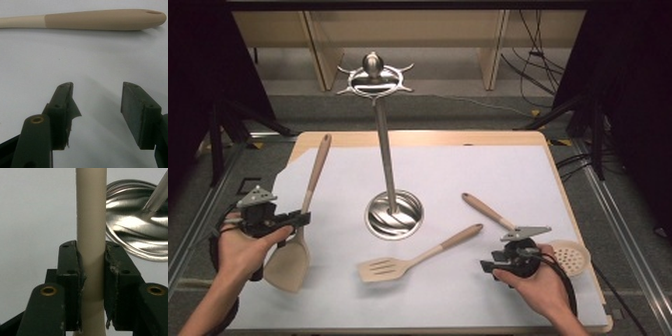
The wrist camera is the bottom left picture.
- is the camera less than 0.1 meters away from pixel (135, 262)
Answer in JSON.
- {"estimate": false}
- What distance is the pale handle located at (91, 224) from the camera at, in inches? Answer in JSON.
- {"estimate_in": 3.5}
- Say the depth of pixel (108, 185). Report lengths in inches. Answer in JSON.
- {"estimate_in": 13.0}
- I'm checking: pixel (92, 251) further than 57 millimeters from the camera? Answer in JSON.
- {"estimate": true}
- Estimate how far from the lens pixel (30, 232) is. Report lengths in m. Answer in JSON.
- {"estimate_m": 0.255}
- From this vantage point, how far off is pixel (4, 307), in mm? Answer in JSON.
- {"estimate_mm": 200}
